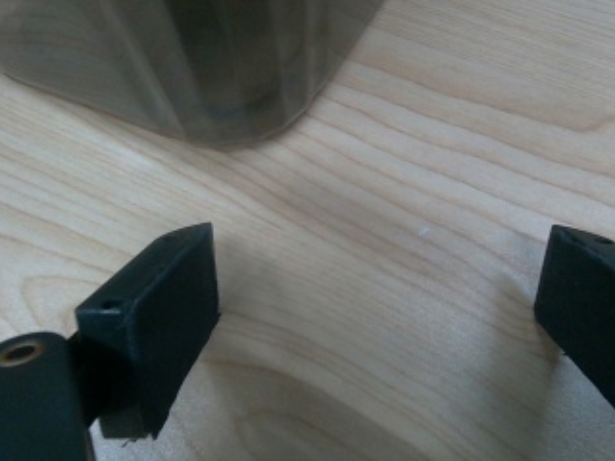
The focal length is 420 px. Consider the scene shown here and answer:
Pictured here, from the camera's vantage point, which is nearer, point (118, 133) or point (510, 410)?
point (510, 410)

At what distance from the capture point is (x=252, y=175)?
12.2cm

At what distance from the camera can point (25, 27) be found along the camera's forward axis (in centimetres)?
10.5

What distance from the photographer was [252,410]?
92 mm

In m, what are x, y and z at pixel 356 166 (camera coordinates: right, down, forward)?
(0.014, -0.019, 0.121)

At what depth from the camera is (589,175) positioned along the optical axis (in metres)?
0.11

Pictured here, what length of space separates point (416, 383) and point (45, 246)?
101mm

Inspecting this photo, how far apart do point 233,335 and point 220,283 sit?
0.01 m

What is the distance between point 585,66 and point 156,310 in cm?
15.2

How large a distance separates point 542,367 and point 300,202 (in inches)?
2.84

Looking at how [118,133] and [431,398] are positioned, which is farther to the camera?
[118,133]

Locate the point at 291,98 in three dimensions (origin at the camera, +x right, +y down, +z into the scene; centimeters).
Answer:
(-0.4, -3.7, 11.9)

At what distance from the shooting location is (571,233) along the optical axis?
79 millimetres

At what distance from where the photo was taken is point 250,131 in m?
0.12

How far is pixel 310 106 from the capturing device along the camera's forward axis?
0.13 m

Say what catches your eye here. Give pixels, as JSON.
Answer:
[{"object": "grey storage box", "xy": [177, 68]}]

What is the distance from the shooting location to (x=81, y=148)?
0.428ft

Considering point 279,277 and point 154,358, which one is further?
point 279,277
